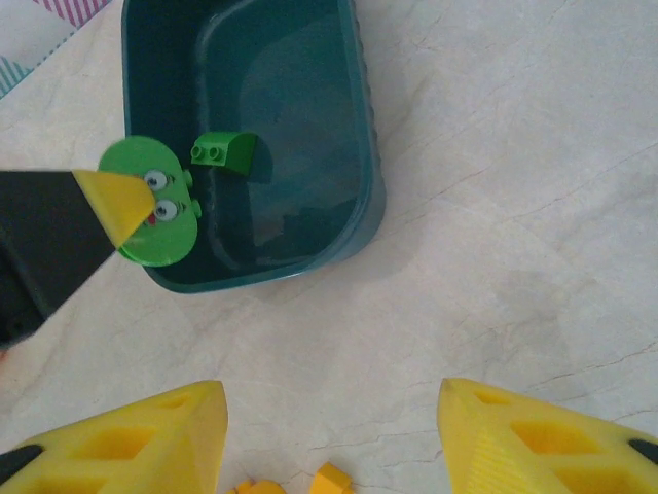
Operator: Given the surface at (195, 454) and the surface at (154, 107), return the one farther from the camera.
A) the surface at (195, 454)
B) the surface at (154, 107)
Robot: B)
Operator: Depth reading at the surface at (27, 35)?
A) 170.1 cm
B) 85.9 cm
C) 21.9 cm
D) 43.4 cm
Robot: D)
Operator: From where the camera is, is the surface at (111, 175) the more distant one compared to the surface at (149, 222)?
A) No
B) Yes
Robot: A)
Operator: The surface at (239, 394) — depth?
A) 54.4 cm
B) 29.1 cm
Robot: B)
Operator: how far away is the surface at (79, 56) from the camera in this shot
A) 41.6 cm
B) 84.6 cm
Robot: A)
